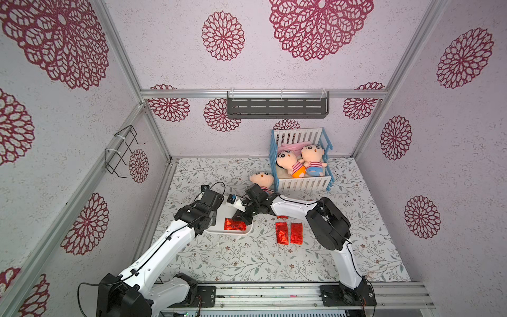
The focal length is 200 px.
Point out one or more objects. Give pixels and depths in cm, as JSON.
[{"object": "pink pillow in crib", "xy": [296, 147], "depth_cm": 113.6}, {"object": "plush doll blue pants crib", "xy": [313, 154], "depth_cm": 102.7}, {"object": "plush doll orange pants", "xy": [286, 159], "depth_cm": 104.1}]
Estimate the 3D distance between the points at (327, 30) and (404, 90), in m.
0.446
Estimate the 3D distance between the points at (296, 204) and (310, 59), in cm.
64.7
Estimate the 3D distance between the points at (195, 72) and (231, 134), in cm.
38.2
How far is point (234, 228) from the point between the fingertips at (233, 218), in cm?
4.4
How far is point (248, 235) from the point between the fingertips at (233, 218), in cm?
10.4
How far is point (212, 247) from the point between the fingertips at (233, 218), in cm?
15.5
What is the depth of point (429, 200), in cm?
76.2
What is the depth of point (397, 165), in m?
0.926
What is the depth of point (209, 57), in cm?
84.3
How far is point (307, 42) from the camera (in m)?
0.805
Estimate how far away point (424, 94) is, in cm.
77.2
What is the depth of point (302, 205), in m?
0.612
